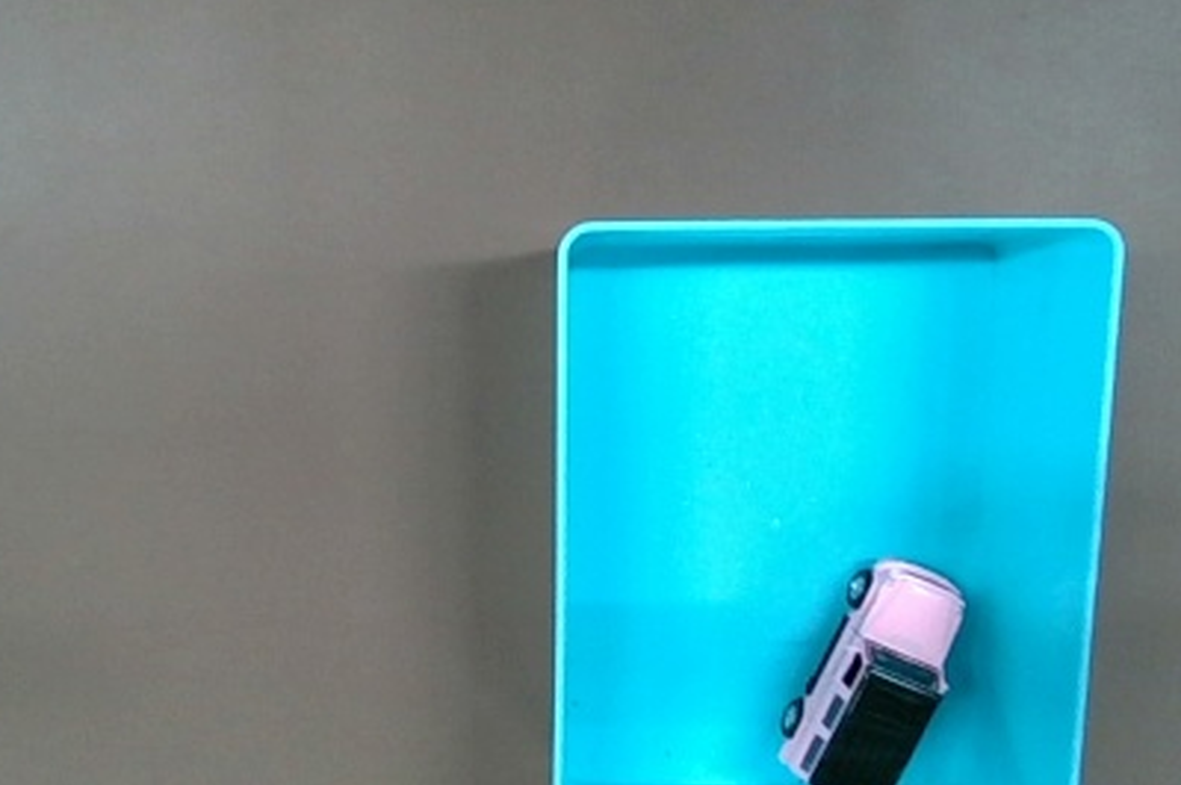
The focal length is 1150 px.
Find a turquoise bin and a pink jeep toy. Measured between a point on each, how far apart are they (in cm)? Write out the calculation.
Turquoise bin: at (798, 402), depth ~ 61.4 cm
Pink jeep toy: at (857, 718), depth ~ 56.4 cm
Difference across the image ~ 15.8 cm
Depth difference = 61.4 - 56.4 = 5.0 cm
Total distance = sqrt(difference across the image**2 + depth difference**2) = sqrt(15.8**2 + 5.0**2) = 16.6 cm
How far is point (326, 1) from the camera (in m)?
0.601
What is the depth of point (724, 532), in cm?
62.6
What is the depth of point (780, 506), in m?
0.622
